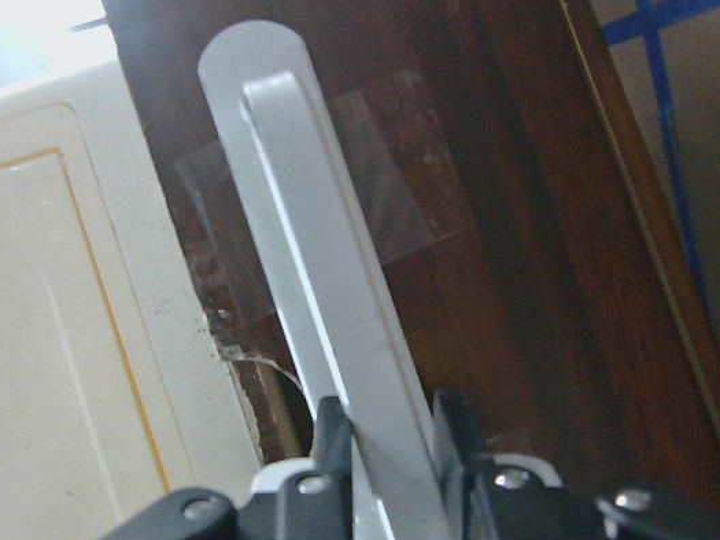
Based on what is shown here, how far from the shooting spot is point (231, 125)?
153 mm

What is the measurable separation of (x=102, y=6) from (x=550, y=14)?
0.20 metres

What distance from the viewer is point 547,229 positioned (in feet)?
0.93

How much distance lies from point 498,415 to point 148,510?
0.20 metres

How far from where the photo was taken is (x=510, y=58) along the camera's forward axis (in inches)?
11.22

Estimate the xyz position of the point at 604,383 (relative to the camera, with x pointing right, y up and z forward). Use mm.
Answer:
(106, -49, 280)

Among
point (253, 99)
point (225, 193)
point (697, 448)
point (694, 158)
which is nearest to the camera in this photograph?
point (253, 99)

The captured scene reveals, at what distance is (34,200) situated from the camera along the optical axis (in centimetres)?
26.9

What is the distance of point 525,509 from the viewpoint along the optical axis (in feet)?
0.33

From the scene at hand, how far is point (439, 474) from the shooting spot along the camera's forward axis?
148 mm

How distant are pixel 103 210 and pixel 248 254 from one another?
130 millimetres

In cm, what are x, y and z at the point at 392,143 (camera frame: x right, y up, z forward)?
(0.9, 3.4, 17.4)

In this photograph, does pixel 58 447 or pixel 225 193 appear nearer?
pixel 225 193

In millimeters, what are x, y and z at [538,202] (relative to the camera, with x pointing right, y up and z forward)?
(78, 30, 282)

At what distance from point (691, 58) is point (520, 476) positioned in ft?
0.66

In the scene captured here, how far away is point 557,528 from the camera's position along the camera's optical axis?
9.1 cm

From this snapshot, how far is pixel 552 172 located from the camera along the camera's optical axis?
0.931 feet

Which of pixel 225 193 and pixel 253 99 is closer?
pixel 253 99

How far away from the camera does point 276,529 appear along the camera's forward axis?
9.6 centimetres

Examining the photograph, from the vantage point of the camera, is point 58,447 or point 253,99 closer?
point 253,99

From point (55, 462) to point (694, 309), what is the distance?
0.28 m

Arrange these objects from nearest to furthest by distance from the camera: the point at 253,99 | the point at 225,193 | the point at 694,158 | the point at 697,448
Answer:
the point at 253,99
the point at 225,193
the point at 694,158
the point at 697,448
